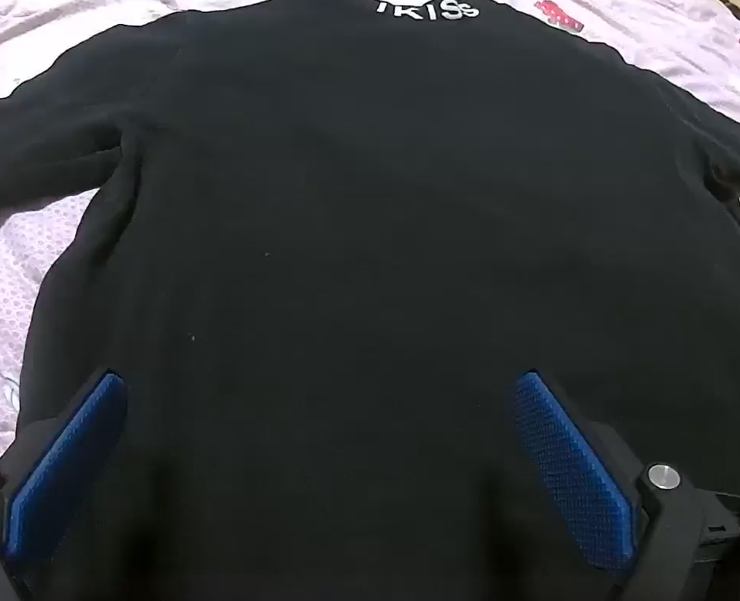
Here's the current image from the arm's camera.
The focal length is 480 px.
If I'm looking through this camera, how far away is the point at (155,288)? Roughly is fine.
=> 169 mm
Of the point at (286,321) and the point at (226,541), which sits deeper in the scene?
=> The point at (286,321)
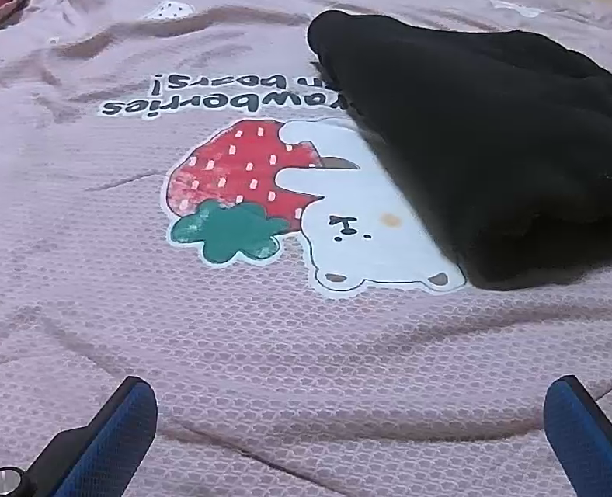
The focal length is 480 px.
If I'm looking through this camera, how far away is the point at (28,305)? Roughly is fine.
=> 189 mm
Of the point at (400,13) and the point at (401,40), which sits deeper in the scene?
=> The point at (400,13)
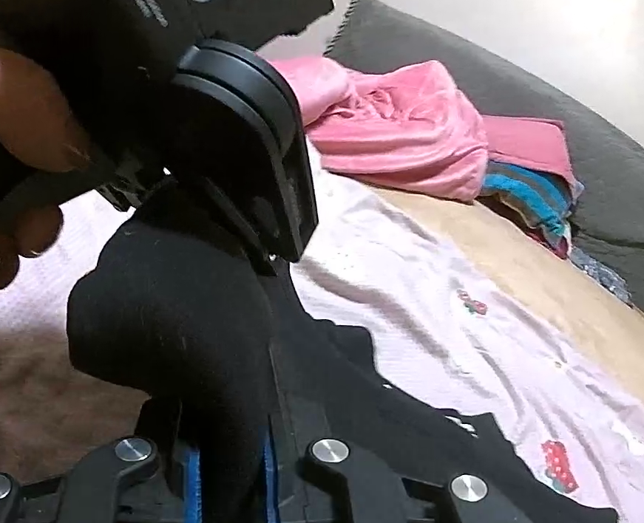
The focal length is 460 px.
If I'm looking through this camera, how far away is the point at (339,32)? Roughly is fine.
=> 2135 mm
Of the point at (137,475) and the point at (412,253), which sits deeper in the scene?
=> The point at (412,253)
